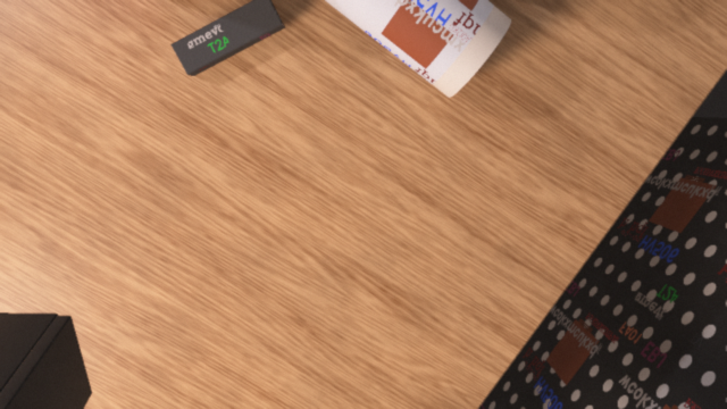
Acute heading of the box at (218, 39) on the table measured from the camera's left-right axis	27 degrees
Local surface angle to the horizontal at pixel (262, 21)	0 degrees
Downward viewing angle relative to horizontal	80 degrees
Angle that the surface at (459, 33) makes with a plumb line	88 degrees
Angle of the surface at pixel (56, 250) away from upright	90 degrees
